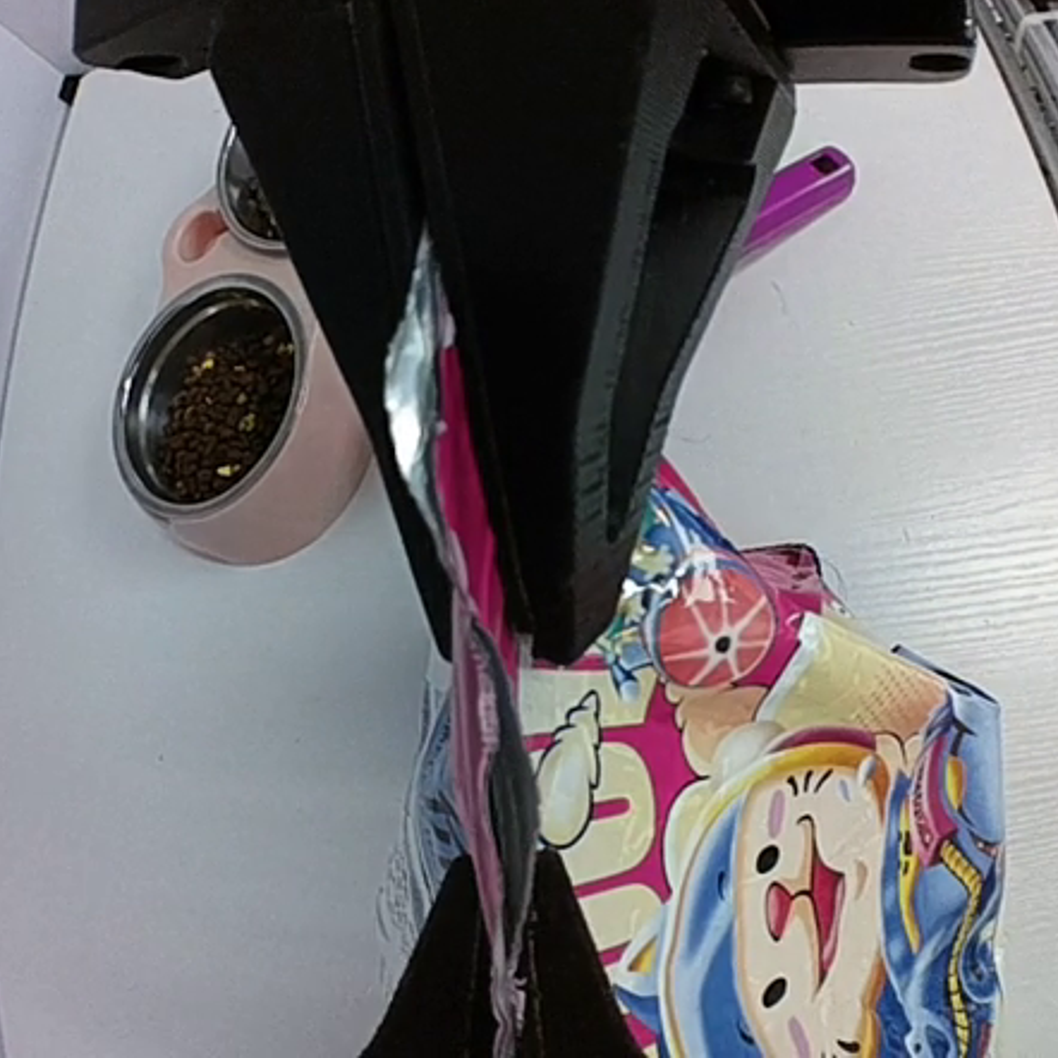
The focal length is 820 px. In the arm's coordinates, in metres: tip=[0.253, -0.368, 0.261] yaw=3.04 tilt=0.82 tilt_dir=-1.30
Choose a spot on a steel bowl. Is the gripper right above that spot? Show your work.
Steel bowl: pixel (140, 377)
Where the gripper would land: (723, 766)
Error right in the image ≈ -0.297 m
Error up in the image ≈ 0.199 m
Image right, in the arm's axes = (cos(yaw), sin(yaw)) = (cos(3.04), sin(3.04)) = (-0.995, 0.101)
Image up, in the arm's axes = (-sin(yaw), cos(yaw)) = (-0.101, -0.995)
Move = error right × image right + error up × image up = -0.297 × (-0.995, 0.101) + 0.199 × (-0.101, -0.995) = (0.275, -0.228) m
New position = tip + move = (0.253, -0.368) + (0.275, -0.228) = (0.528, -0.596) m
Length of the move = √(0.275² + (-0.228)²) = 0.357 m
Lined up (within 0.02 m)? 0.357 ≥ 0.02, so no
